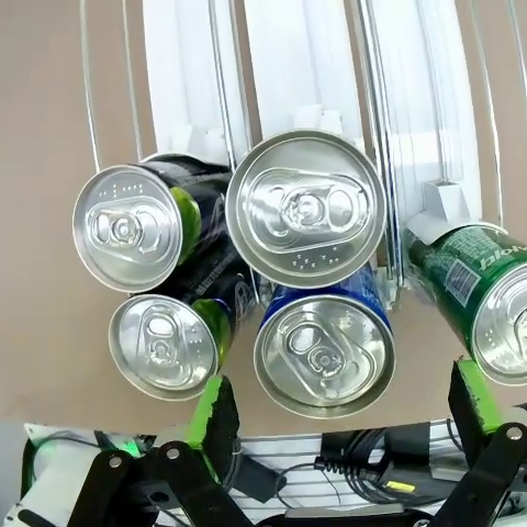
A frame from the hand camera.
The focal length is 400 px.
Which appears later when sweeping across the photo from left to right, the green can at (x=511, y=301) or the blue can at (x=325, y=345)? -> The green can
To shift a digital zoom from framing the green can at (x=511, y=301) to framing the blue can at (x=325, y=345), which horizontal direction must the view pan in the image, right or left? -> Left
